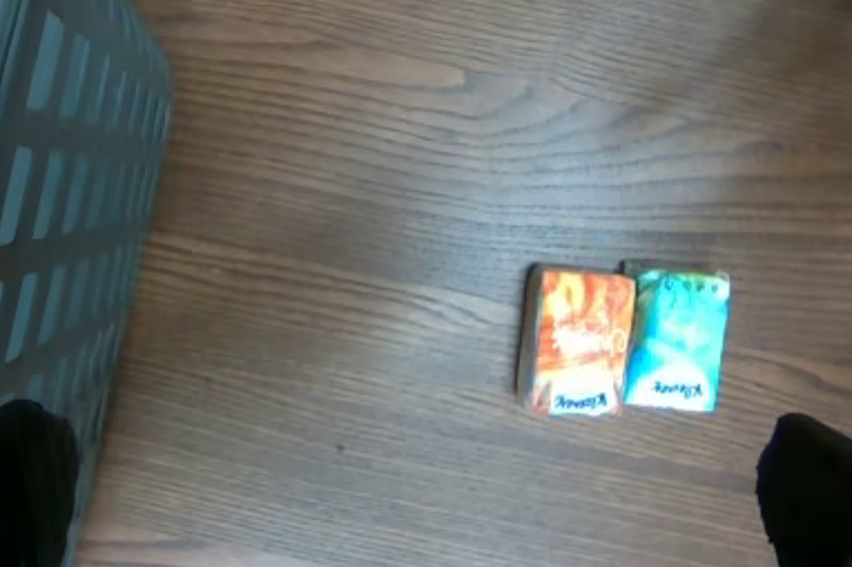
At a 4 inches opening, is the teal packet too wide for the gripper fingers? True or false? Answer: false
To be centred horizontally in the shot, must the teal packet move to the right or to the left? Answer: left
